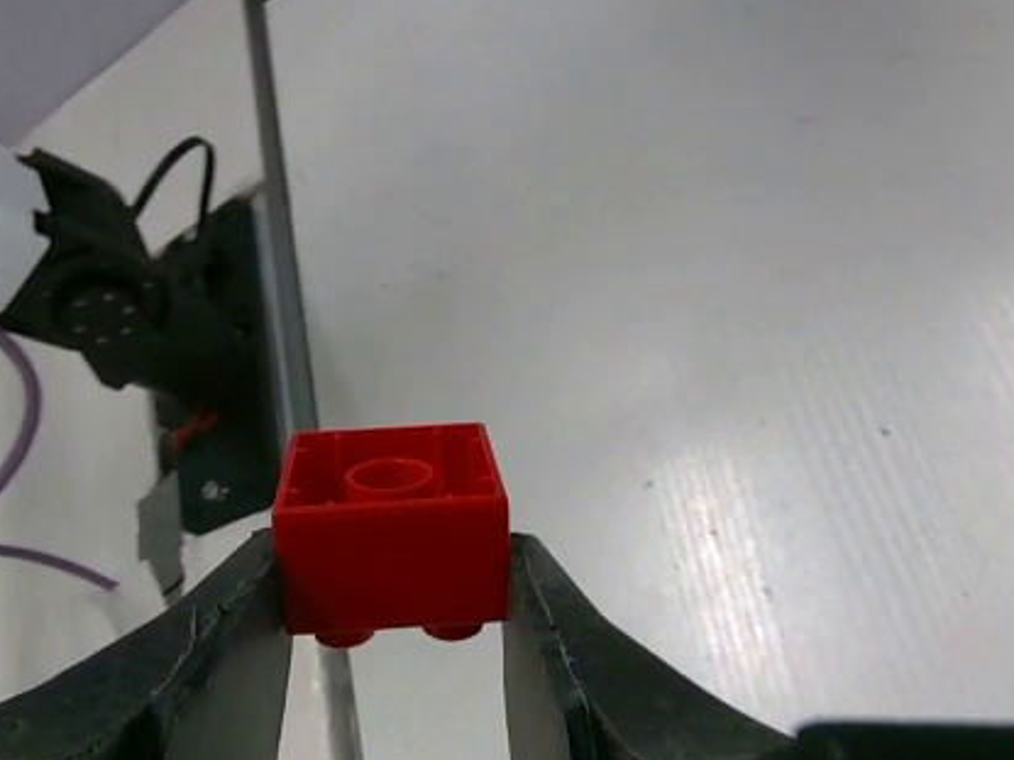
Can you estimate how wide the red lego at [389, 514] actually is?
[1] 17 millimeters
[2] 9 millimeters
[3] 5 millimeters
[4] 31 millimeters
[4] 31 millimeters
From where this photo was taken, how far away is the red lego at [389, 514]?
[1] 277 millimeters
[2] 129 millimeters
[2] 129 millimeters
